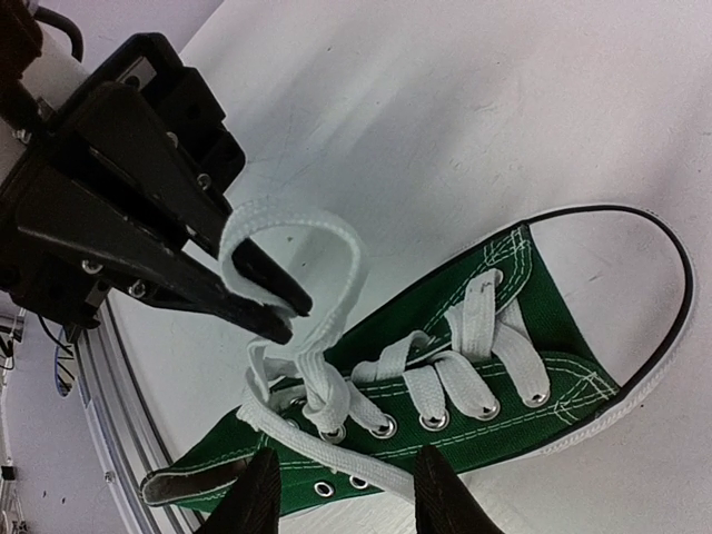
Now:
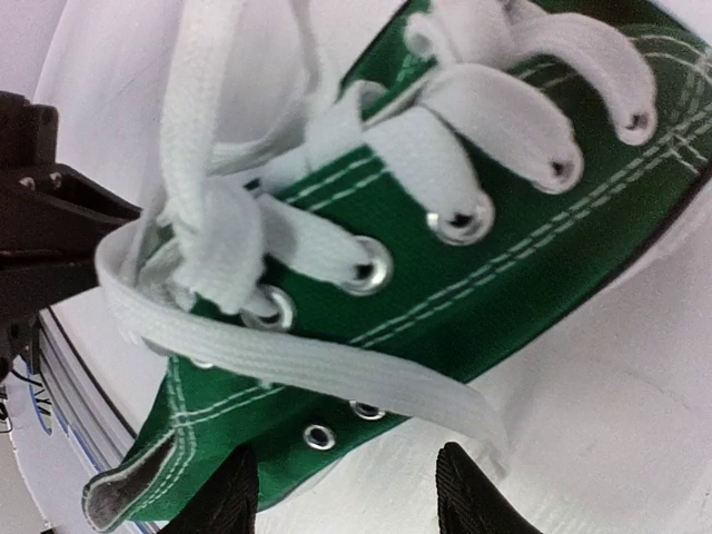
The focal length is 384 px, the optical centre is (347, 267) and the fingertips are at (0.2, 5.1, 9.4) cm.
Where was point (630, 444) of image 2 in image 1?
out of view
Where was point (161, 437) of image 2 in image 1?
[225, 460]
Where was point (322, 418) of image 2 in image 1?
[330, 481]
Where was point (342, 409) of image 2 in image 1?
[347, 477]
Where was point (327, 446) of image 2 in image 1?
[326, 495]
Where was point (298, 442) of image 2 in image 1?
[310, 489]
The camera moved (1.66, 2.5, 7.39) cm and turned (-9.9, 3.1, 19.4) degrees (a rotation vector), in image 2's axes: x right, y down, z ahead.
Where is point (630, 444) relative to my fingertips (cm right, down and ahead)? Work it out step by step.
In image 1: out of view, so can't triangulate
Estimated depth ≈ 8.0 cm
Right of the camera ≈ 8.0 cm
Down from the camera ≈ 5.0 cm
Offset = (right, down, depth) - fingertips = (8.0, 5.0, 8.0) - (0.2, 5.1, 9.4) = (7.8, -0.1, -1.4) cm
Would the fingertips close on that exact spot? no
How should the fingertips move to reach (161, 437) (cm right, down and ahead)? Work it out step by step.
In image 1: (225, 460)
Lens distortion: too large to triangulate
Estimated depth ≈ 8.1 cm
Right of the camera ≈ -4.6 cm
Down from the camera ≈ 4.2 cm
Offset = (right, down, depth) - fingertips = (-4.6, 4.2, 8.1) - (0.2, 5.1, 9.4) = (-4.8, -0.9, -1.3) cm
Would the fingertips close on that exact spot? maybe
